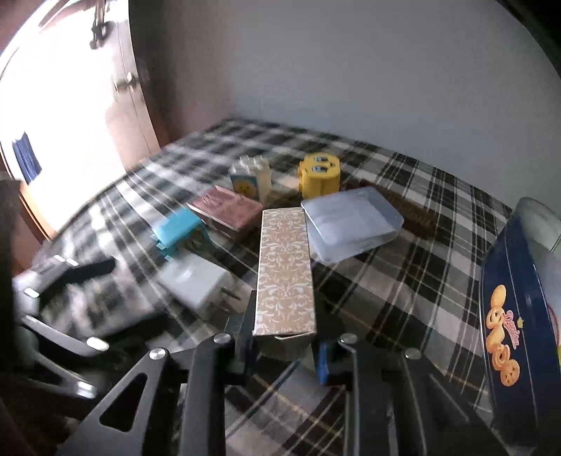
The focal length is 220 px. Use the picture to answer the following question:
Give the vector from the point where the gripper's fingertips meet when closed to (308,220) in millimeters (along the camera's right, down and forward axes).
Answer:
(19, -53, 37)

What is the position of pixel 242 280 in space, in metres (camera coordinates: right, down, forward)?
(-0.031, 0.030, 0.161)

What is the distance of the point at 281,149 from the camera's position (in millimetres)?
318

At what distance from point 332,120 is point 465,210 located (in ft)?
0.892

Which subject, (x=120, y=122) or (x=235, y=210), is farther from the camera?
(x=120, y=122)

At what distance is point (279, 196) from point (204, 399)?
0.675ft

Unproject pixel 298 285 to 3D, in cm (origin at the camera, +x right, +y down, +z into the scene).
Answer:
(0.7, 1.8, 9.1)

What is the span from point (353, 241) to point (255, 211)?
0.291 feet

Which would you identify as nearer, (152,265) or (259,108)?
(152,265)

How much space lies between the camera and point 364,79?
25.2 centimetres

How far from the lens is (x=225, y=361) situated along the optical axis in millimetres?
69

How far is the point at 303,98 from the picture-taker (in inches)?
13.59

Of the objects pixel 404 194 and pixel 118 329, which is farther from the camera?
pixel 404 194

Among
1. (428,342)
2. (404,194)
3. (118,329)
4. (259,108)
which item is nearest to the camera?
(118,329)

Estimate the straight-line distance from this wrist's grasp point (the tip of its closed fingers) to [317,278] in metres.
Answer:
0.039

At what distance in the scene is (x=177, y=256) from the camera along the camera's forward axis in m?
0.154

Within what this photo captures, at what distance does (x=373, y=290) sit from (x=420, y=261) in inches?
2.27

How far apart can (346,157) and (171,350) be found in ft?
1.017

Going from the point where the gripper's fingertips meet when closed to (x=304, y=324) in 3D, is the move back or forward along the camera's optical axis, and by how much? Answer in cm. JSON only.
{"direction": "back", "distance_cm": 5.1}

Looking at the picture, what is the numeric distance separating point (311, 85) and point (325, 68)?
0.044 meters

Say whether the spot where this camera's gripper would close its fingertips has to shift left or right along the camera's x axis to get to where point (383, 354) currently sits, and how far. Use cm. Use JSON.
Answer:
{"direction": "right", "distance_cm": 3.8}

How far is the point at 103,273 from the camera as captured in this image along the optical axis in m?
0.143

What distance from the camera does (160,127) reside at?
54.1 cm

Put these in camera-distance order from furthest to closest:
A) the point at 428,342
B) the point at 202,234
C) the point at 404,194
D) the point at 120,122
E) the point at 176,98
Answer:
the point at 120,122 → the point at 176,98 → the point at 404,194 → the point at 202,234 → the point at 428,342

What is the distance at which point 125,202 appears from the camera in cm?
26.3

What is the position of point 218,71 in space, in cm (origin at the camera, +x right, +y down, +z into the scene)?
(-16.2, -43.3, 40.1)

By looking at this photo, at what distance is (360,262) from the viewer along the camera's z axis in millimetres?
163
